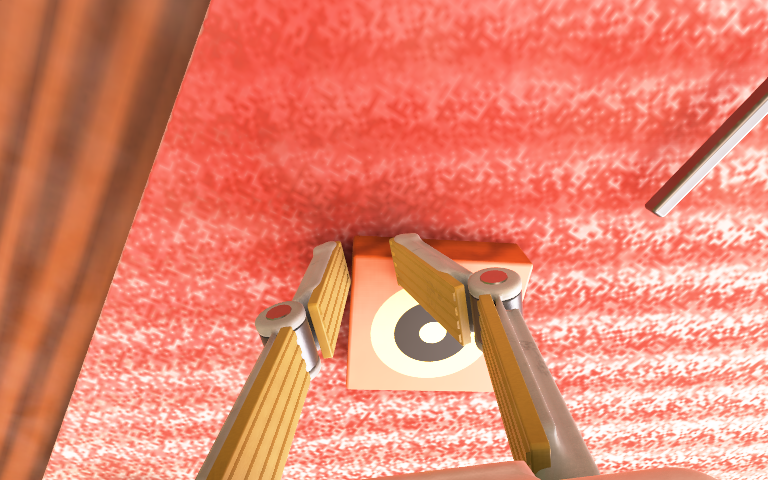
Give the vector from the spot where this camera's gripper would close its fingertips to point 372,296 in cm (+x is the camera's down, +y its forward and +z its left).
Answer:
(1.4, 2.0, 0.6)

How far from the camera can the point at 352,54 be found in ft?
0.528

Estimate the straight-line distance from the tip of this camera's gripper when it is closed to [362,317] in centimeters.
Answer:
3.8

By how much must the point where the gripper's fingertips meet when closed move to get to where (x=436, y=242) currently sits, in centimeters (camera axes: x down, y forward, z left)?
(-1.3, 2.9, -2.8)

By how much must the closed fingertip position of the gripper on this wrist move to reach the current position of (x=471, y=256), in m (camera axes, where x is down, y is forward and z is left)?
(-0.006, 0.018, -0.044)

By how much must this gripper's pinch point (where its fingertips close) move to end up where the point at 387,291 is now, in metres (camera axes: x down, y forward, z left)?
(0.011, 0.019, -0.002)

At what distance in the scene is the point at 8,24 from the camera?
0.157 metres

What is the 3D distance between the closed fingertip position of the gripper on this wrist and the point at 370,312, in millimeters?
34

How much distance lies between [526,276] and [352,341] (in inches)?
3.79

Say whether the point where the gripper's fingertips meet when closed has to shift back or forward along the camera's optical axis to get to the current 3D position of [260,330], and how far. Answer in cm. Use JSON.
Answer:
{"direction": "back", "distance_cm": 4.8}

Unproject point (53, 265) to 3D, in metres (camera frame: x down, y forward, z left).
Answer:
(0.014, 0.209, 0.181)

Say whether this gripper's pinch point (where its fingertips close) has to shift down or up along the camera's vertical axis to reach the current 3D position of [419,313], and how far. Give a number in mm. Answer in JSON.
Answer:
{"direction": "down", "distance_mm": 24}

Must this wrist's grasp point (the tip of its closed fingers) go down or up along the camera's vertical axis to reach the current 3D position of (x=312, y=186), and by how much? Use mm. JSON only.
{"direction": "up", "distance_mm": 41}

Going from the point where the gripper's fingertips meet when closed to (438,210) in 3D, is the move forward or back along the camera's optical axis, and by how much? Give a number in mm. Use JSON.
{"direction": "forward", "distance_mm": 24}

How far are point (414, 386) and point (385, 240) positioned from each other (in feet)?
0.296

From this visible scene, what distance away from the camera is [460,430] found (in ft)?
0.912

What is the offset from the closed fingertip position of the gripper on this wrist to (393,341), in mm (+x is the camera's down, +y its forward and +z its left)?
(40, 34, -5)

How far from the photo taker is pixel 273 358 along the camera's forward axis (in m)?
0.108

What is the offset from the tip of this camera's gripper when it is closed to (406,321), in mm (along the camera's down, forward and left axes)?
(28, 28, -12)

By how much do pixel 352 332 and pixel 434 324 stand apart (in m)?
0.044
